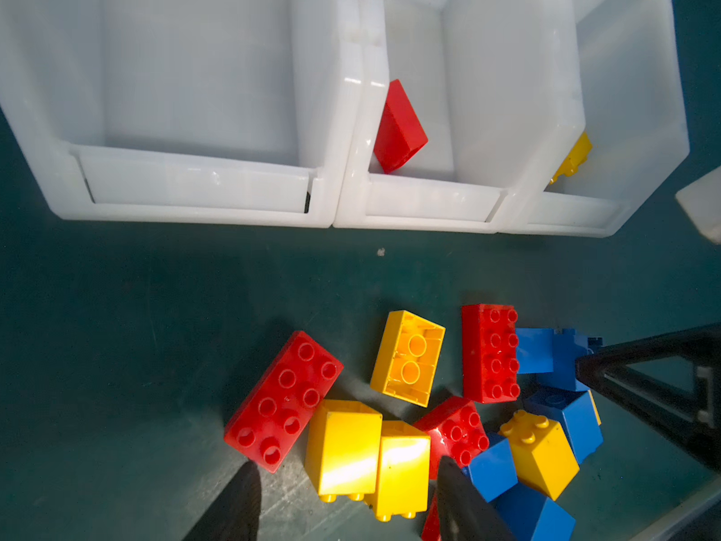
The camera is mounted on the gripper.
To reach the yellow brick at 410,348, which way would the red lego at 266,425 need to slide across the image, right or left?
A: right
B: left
A
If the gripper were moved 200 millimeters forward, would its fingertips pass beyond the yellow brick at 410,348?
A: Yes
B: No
A
